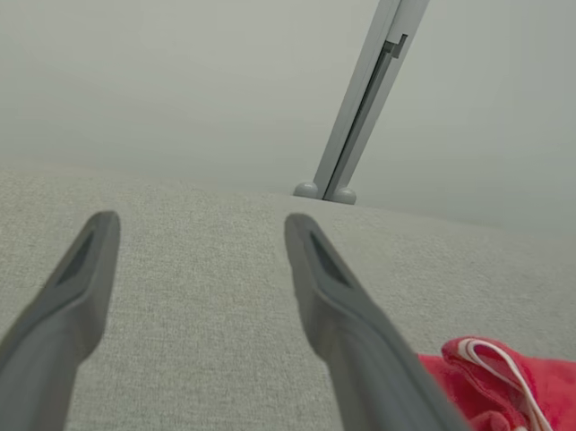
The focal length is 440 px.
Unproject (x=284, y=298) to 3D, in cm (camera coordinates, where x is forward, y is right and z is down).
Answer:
(30.3, -0.3, 5.6)

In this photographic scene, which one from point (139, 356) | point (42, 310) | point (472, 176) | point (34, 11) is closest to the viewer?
point (42, 310)

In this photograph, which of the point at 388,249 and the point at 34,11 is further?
the point at 34,11

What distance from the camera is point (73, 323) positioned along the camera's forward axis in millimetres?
72

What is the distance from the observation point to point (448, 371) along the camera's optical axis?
26.0 cm

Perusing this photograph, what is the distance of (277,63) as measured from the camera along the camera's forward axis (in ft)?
2.098

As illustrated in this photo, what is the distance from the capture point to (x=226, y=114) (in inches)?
26.38

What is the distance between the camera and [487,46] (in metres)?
0.684

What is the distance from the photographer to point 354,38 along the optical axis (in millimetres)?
640

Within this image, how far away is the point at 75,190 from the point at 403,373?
1.137 ft

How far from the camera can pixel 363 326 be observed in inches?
3.02

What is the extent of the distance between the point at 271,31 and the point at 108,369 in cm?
52.6

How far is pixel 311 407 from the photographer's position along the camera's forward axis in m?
0.239

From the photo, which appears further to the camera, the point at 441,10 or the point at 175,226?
the point at 441,10

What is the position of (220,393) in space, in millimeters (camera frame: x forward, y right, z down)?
(228, -35, 92)

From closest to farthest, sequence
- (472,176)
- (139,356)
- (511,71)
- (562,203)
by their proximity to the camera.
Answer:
(139,356), (511,71), (472,176), (562,203)

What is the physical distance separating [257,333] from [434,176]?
0.613m

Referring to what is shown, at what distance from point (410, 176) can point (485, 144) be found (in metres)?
0.128

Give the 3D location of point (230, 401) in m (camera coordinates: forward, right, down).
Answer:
(0.226, -0.029, 0.095)

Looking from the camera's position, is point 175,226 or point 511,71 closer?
point 175,226

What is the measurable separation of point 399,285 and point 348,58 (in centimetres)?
41.4

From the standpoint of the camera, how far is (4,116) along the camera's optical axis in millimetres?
606

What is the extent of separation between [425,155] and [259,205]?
17.75 inches
